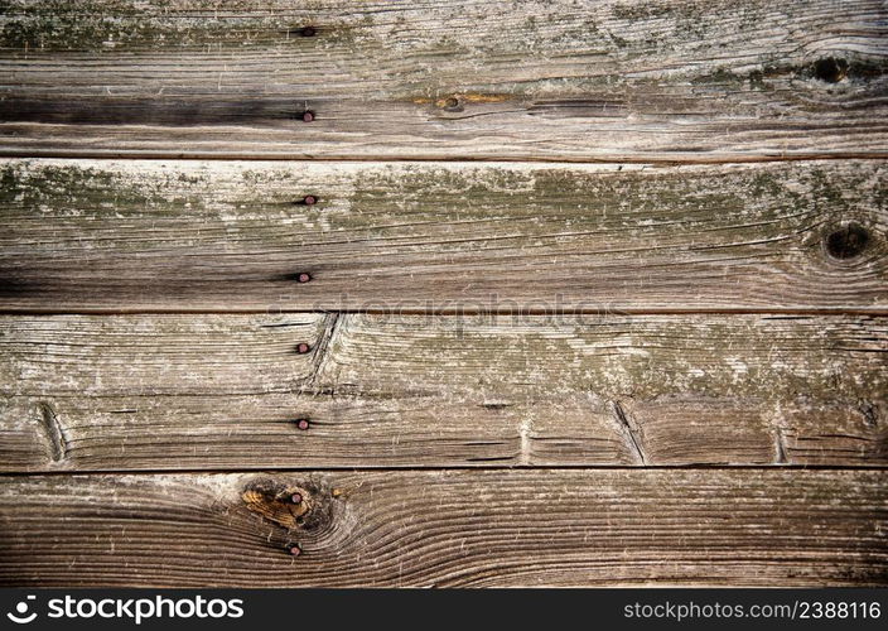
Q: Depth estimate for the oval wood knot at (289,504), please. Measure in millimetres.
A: about 828 millimetres
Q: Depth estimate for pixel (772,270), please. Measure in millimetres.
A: about 814 millimetres
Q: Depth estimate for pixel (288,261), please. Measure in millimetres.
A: about 812 millimetres
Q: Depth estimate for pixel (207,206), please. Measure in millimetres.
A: about 809 millimetres
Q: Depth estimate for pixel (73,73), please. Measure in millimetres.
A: about 799 millimetres
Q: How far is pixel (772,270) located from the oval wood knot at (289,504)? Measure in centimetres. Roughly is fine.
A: about 48 centimetres
